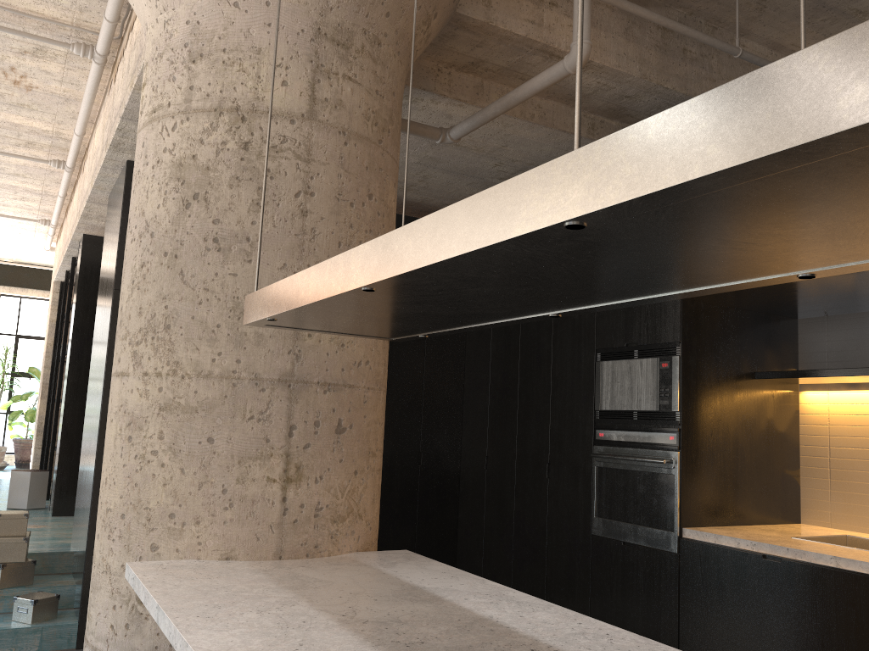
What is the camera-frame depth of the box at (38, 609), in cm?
451.4
